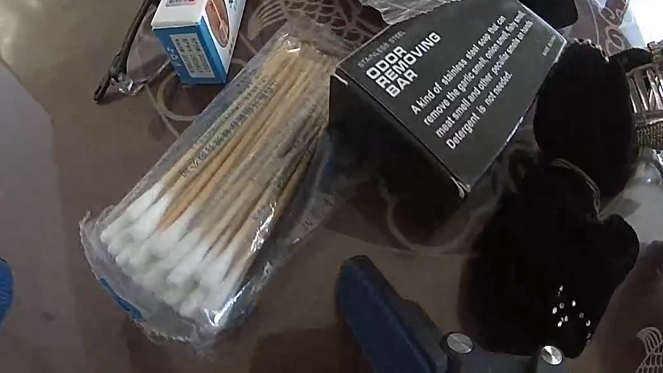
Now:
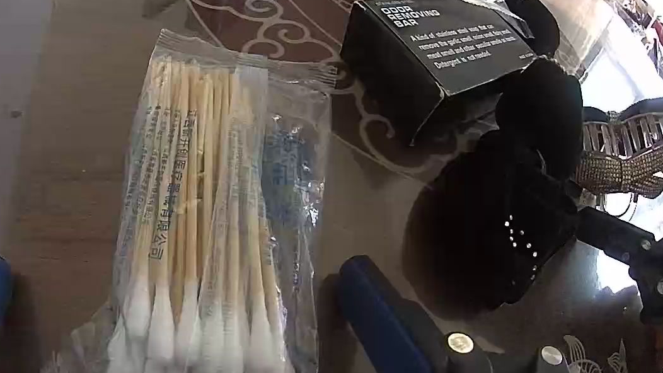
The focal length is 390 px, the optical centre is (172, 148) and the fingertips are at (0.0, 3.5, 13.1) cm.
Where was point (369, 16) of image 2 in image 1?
[356, 95]
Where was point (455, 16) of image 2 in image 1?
[458, 25]
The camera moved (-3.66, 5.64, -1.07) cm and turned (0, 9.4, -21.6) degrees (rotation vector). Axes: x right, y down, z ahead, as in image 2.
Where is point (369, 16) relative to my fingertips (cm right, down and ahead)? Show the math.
Match in image 1: (356, 95)
Lens distortion: too large to triangulate
Depth ≈ 14.0 cm
Right of the camera ≈ 8.2 cm
Down from the camera ≈ -5.5 cm
Offset = (right, down, depth) - fingertips = (8.2, -5.5, 14.0) - (0.0, 3.5, 13.1) = (8.2, -9.0, 0.9) cm
Is that point where the fingertips would close? no
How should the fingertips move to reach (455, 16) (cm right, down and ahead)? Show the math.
Match in image 1: (458, 25)
Lens distortion: too large to triangulate
Depth ≈ 14.1 cm
Right of the camera ≈ 13.4 cm
Down from the camera ≈ -6.3 cm
Offset = (right, down, depth) - fingertips = (13.4, -6.3, 14.1) - (0.0, 3.5, 13.1) = (13.4, -9.8, 1.0) cm
Is that point where the fingertips would close? no
